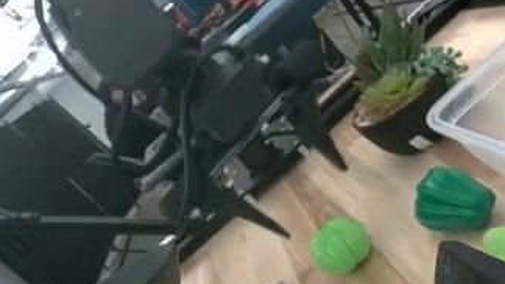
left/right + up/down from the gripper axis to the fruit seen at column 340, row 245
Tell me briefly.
It's 5.5 centimeters to the right and 14.9 centimeters down.
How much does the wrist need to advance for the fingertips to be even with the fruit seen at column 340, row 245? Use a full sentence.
Depth-wise, along the approach, the fruit seen at column 340, row 245 lies in front of the fingers by 27.9 centimeters.
